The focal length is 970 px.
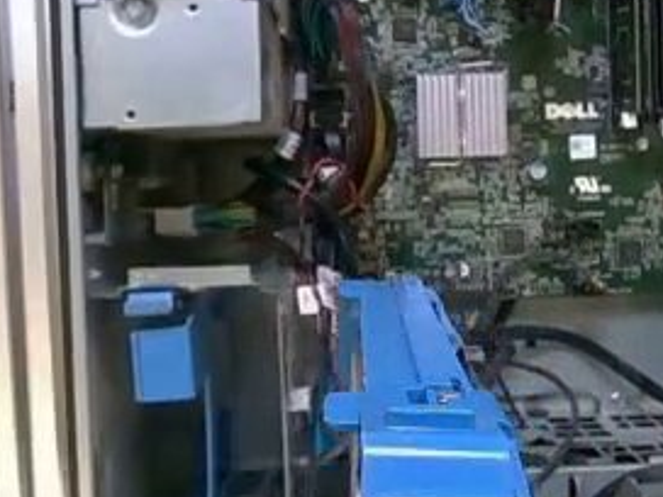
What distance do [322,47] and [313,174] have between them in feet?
0.215

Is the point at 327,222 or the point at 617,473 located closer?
the point at 617,473

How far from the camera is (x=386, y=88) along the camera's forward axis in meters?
0.496

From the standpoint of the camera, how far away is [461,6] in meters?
0.486

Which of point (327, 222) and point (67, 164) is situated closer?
point (67, 164)

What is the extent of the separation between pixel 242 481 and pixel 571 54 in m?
0.269

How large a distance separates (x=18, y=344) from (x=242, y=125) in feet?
0.831

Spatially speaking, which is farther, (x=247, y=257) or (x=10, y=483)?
(x=10, y=483)

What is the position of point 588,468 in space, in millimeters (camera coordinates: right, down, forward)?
(112, 95, 422)

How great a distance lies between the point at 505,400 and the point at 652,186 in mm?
137

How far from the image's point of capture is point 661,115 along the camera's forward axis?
485 mm

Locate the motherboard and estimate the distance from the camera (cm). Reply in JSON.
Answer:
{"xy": [659, 6], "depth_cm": 48.6}

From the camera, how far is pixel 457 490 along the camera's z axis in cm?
11.3

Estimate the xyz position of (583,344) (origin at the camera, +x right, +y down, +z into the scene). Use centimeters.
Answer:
(13.4, 5.1, 51.3)

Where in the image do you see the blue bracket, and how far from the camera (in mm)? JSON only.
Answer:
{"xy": [425, 442], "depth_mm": 122}

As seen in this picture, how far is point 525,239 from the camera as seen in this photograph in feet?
1.645

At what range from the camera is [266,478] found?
46.0cm

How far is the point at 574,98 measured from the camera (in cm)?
49.4

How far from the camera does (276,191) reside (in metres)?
0.456
